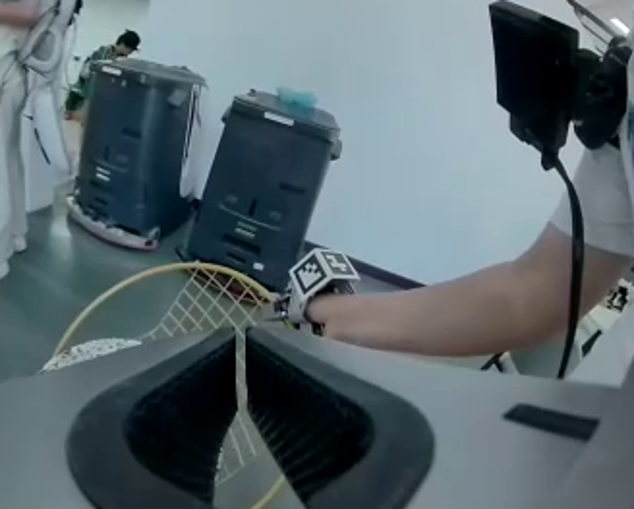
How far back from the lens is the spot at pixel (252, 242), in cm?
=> 149 centimeters.
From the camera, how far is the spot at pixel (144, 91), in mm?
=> 1125 millimeters.
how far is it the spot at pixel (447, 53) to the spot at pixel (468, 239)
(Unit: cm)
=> 136 centimeters.
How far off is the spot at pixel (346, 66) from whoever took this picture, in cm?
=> 171 centimeters.
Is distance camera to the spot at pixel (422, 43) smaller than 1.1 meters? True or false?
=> False.
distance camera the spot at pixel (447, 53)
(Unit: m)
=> 1.68 meters.
